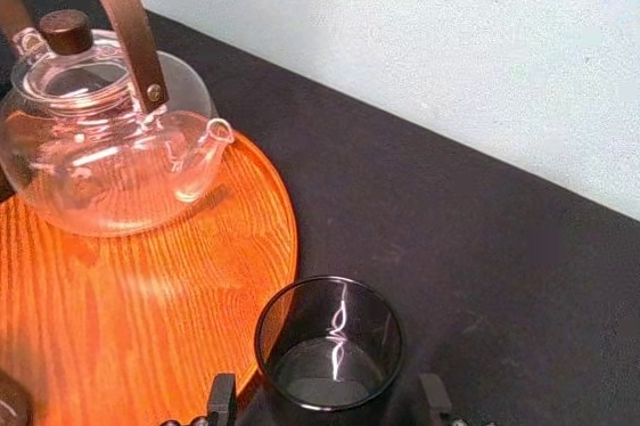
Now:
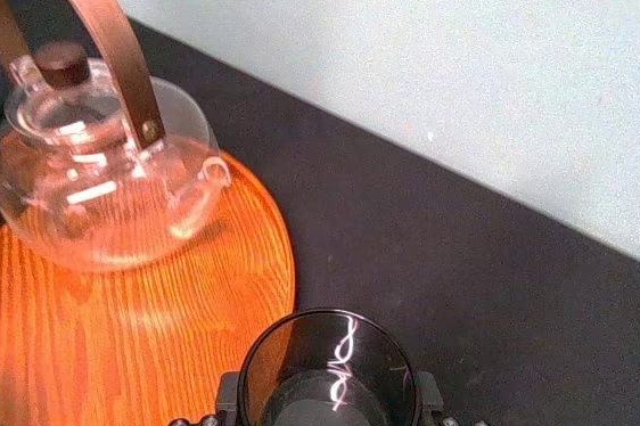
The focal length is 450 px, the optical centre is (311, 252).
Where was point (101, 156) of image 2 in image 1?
[106, 121]
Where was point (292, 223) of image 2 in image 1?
[292, 190]
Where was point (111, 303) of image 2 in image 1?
[118, 266]
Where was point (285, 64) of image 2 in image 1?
[280, 39]
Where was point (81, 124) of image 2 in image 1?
[85, 91]
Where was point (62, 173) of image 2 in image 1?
[68, 137]
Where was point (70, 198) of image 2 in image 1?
[76, 162]
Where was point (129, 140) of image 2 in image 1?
[134, 102]
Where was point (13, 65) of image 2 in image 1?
[17, 37]
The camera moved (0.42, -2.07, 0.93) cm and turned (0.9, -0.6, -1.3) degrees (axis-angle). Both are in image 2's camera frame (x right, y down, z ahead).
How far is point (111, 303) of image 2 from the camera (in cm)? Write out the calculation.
Match in image 1: (118, 266)
Lens distortion: small
With the camera's turn undone = (118, 266) rotated by (-0.9, 0.6, 1.3) degrees = (123, 269)
Disparity in y = 269 − 303 = -34 px
Pixels from centre = 269 − 252 = 17 px
Depth = (focal length × move down − pixels from centre × move ahead) / disparity = (450 × (-2.07) − 17 × 0.93) / (-34) = (-931.5 − 15.81) / (-34) = -947.31 / (-34) = 27.9 cm
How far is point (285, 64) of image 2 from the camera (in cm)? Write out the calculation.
Match in image 1: (280, 39)
Lens distortion: small
With the camera's turn undone = (280, 39) rotated by (-0.9, 0.6, 1.3) degrees = (290, 47)
Disparity in y = 47 − 64 = -17 px
Pixels from centre = 47 − 252 = -205 px
Depth = (focal length × move down − pixels from centre × move ahead) / disparity = (450 × (-2.07) − (-205) × 0.93) / (-17) = (-931.5 − (-190.65)) / (-17) = -740.85 / (-17) = 43.6 cm
